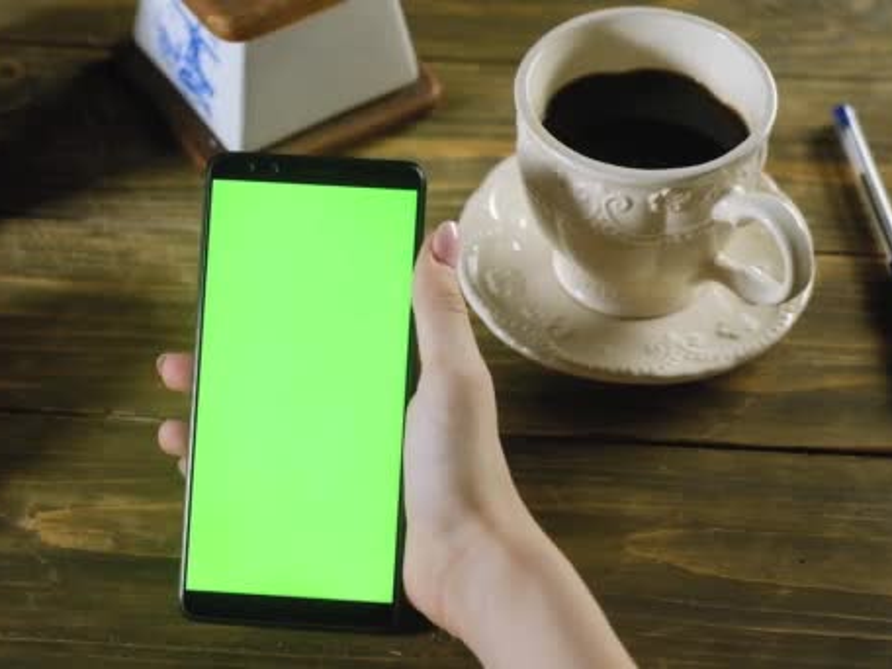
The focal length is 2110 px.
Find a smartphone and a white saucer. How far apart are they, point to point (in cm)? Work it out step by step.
Smartphone: at (302, 392), depth ≈ 75.8 cm
White saucer: at (591, 333), depth ≈ 80.2 cm
Offset across the image ≈ 11.1 cm
Depth offset = 80.2 - 75.8 = 4.4 cm
Total distance = √(offset across the image² + depth offset²) = √(11.1² + 4.4²) = 11.9 cm
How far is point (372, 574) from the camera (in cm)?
73.9
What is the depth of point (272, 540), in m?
0.744
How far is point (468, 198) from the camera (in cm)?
85.2
